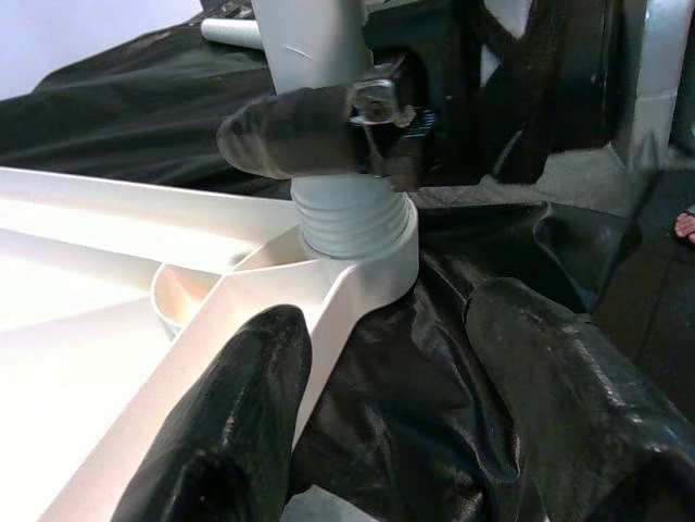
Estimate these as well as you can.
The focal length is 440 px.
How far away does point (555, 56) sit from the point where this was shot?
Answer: It's about 3.6 in away.
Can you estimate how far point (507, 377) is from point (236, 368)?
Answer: Looks like 2.0 in.
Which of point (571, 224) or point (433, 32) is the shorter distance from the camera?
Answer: I'd say point (433, 32).
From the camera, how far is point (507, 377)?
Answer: Around 3.4 in.
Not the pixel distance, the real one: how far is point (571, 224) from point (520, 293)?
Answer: Straight line: 5.9 in.
